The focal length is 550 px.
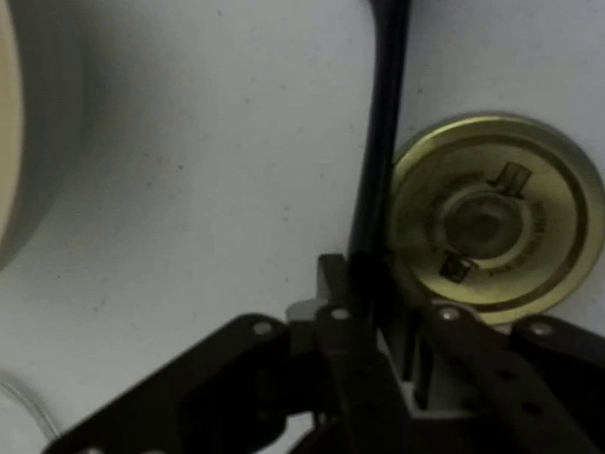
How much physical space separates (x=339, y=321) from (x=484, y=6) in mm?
101

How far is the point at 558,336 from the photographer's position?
12.1 centimetres

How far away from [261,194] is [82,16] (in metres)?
0.084

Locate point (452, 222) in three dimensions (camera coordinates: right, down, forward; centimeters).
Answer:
(4.5, -0.1, 17.0)

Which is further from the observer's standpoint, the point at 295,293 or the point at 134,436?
the point at 295,293

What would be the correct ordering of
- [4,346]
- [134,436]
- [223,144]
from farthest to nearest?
[4,346] → [223,144] → [134,436]

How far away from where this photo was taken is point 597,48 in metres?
0.159

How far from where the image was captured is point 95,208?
19.6cm

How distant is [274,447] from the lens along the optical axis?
0.212 meters

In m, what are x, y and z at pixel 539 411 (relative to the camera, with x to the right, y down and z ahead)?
(0.038, 0.030, 0.091)

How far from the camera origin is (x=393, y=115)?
16.5cm

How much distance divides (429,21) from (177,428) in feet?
0.434

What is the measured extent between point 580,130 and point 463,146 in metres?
0.034

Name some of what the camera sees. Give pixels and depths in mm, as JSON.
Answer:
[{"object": "gold lid", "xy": [541, 259], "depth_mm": 169}]

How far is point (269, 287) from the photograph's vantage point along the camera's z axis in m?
0.194

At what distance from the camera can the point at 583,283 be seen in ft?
0.584

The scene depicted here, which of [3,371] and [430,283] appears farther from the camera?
[3,371]

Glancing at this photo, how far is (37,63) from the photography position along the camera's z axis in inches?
4.79
